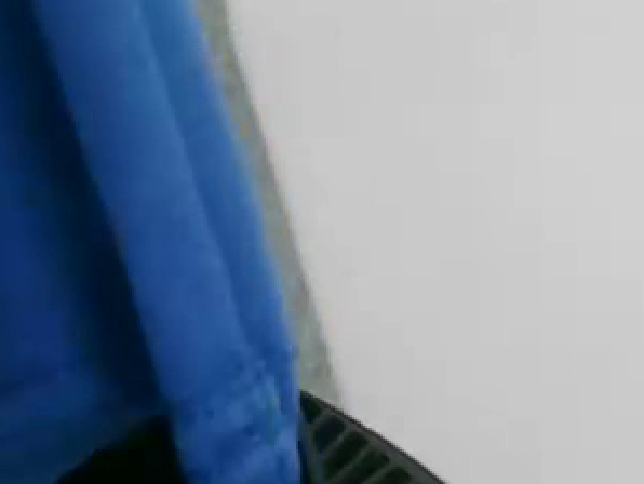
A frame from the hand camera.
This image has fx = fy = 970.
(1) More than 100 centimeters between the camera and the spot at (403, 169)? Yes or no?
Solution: no
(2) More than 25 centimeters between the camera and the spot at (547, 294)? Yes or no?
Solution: yes
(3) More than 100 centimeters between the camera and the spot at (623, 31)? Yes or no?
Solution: no
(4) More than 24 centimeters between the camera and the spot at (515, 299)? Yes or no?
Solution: yes
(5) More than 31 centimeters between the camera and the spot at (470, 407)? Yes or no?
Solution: yes
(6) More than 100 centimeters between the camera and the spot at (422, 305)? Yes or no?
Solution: no
